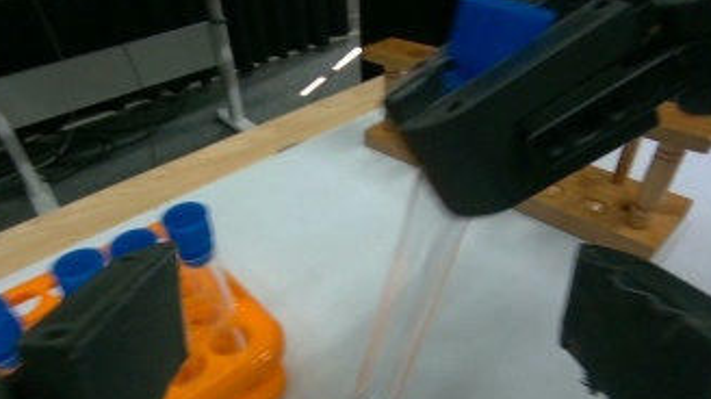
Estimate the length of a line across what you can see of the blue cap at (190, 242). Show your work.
Real span ≈ 2.1 cm
Endpoints: (183, 205), (195, 264)
Span in pixels = √((195 − 183)² + (264 − 205)²) = 60 px
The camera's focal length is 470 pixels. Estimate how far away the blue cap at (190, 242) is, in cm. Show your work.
Depth = focal length × real span ÷ span in pixels = 470 × 2.1 ÷ 60 = 16.4 cm
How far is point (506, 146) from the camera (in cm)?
8.1
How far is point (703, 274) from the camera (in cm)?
28.0
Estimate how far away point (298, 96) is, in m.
2.074
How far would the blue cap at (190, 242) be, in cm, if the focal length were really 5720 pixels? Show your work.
Depth = focal length × real span ÷ span in pixels = 5720 × 2.1 ÷ 60 = 200.2 cm
